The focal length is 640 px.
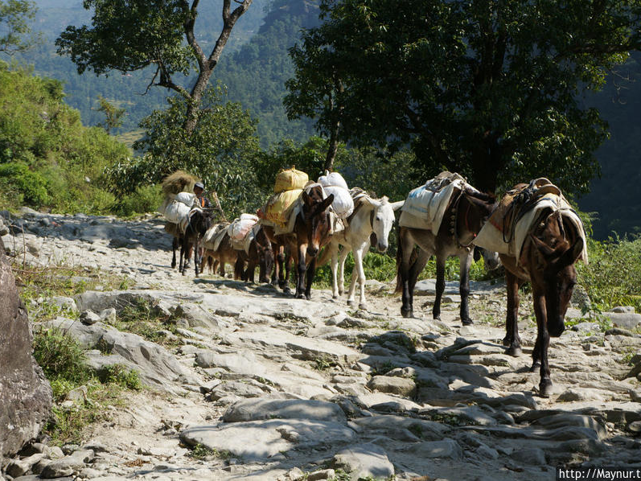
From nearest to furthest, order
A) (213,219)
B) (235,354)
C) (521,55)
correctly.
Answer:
(235,354) → (521,55) → (213,219)

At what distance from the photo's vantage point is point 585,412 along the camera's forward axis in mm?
6248

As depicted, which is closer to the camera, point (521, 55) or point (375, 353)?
point (375, 353)

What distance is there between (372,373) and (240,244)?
10.3 meters

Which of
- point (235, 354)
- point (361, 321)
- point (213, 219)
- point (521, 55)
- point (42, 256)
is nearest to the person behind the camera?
point (235, 354)

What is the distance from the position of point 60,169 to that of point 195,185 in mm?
24528

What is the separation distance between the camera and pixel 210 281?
13.8 meters

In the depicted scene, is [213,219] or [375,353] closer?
[375,353]

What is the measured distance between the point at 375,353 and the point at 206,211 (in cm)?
1109

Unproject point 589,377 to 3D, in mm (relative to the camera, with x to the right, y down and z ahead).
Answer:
(3283, 1672, 7701)

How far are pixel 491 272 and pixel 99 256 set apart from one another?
10.2m

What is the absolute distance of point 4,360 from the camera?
4421 mm

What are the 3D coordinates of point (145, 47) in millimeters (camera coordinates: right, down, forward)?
(-6961, -7716, 25543)

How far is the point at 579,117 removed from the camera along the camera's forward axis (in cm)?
1777

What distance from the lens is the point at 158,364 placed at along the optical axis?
6.39 metres

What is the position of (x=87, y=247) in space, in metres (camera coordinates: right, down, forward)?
(-6.88, 0.20, 18.92)

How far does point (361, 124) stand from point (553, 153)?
545 centimetres

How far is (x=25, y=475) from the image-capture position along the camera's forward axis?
14.1 feet

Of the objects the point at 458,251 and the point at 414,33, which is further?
the point at 414,33

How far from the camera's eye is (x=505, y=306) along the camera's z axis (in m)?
13.3

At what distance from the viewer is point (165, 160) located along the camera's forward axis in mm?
23864

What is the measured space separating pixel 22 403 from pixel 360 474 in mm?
2408

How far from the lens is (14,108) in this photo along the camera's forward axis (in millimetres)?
44157
